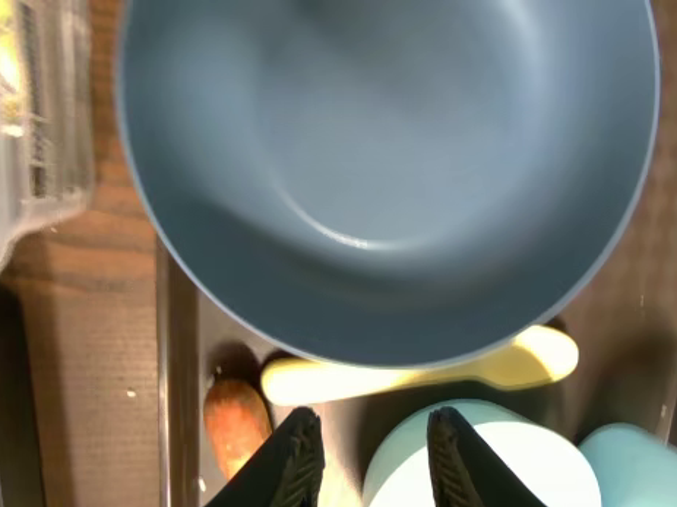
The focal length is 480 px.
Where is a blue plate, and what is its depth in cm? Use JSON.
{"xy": [382, 162], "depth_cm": 22.0}
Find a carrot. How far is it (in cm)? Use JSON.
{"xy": [239, 417], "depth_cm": 20.5}
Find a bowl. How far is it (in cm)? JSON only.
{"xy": [549, 471], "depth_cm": 22.1}
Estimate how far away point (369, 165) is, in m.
0.22
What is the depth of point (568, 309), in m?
0.26
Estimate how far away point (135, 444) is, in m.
0.23
